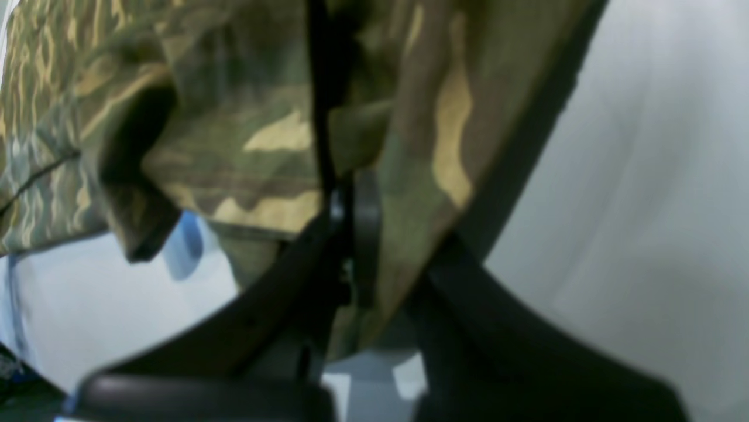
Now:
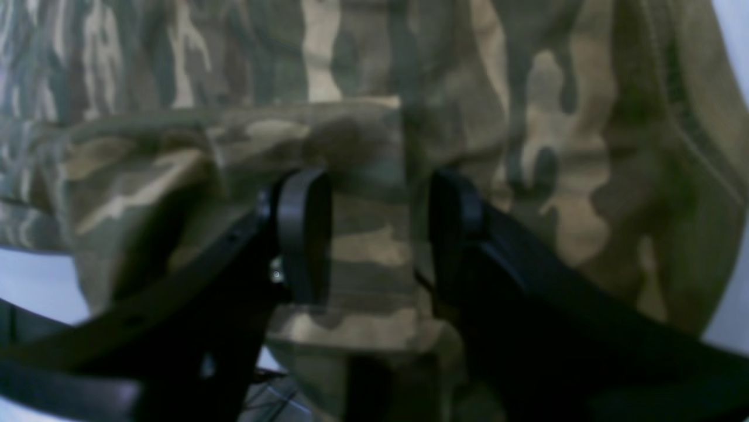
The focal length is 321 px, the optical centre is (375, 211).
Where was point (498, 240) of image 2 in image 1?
on the gripper
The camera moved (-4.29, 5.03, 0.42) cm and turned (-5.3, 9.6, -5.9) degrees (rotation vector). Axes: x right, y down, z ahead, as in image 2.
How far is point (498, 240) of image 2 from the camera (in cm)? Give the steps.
In image 1: it moves with the camera, so can't triangulate
Depth ~ 7.6 cm
